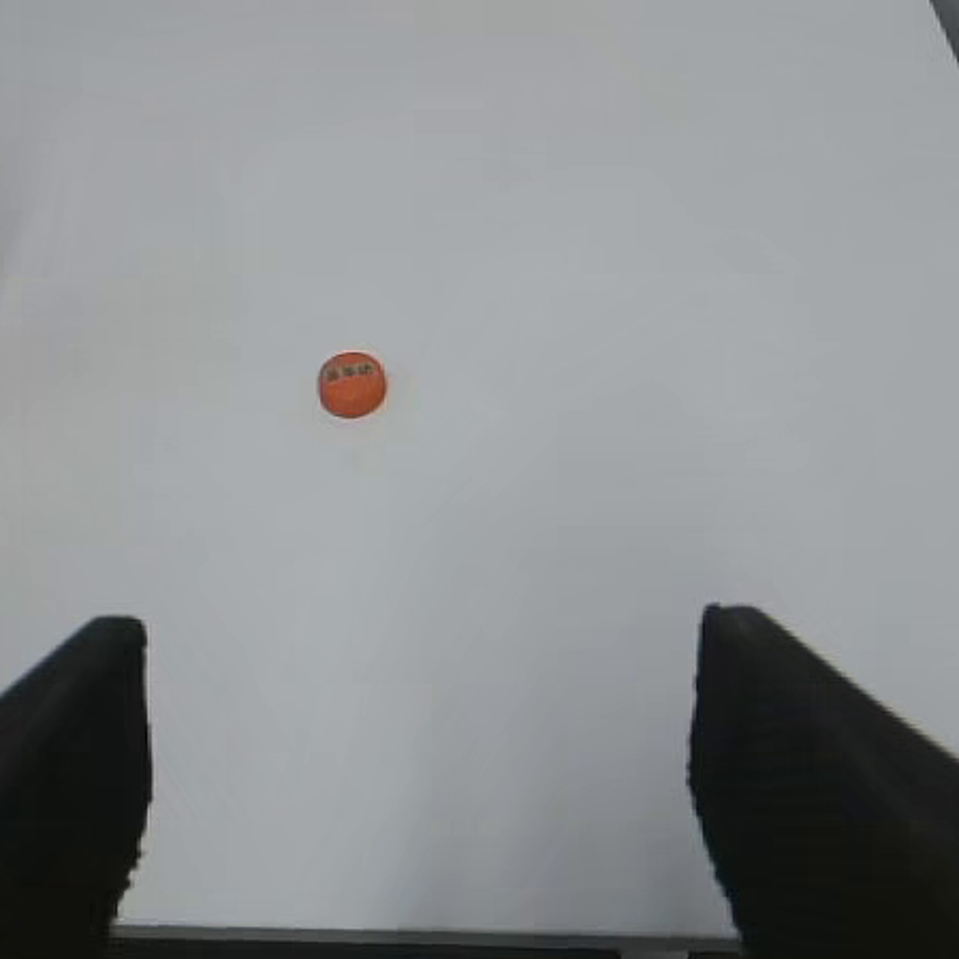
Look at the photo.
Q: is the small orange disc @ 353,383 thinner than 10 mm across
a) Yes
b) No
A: b
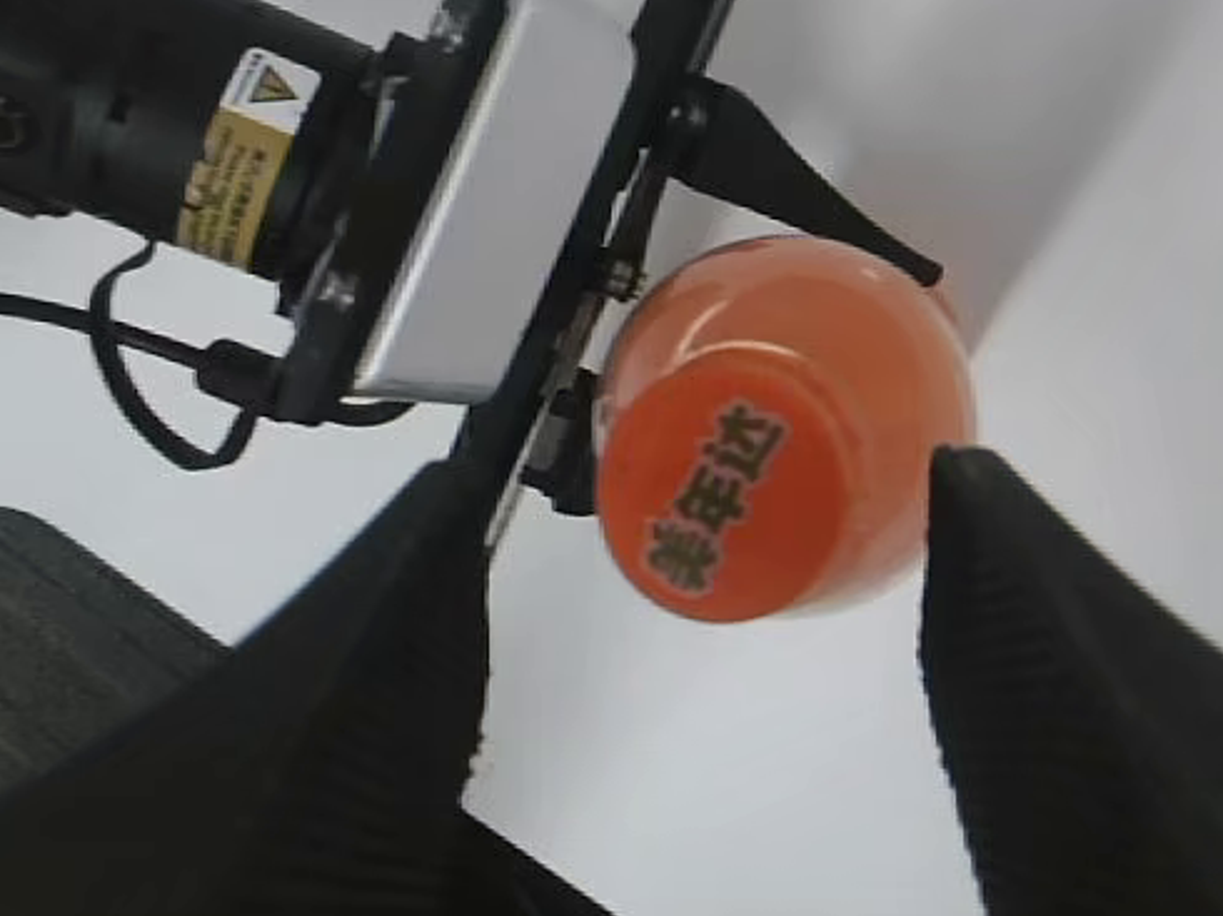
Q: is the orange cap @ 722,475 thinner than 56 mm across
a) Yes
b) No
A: a
